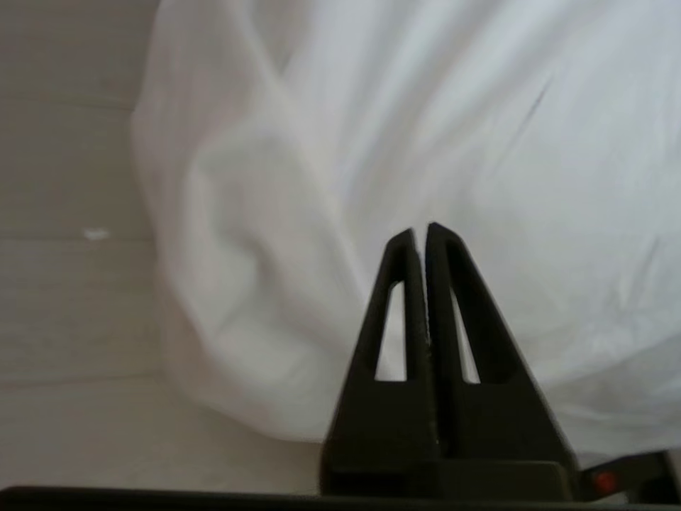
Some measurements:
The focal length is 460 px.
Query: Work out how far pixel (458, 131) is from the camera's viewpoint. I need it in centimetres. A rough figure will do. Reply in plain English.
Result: Depth: 19 centimeters.
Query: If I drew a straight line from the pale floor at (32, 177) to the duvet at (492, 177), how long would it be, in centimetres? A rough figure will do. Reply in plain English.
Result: The distance is about 71 centimeters.
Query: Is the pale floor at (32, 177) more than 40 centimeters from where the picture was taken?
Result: yes
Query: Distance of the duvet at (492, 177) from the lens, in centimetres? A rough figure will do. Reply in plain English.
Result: Around 19 centimeters.
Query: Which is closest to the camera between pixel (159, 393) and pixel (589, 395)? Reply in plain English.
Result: Pixel (589, 395) is closest.
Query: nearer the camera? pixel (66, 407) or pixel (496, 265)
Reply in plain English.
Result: The closer one is pixel (496, 265).
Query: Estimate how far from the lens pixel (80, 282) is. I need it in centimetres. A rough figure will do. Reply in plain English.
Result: I'd estimate 69 centimeters.
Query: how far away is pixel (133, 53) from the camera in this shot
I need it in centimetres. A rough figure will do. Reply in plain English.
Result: 74 centimeters, roughly.
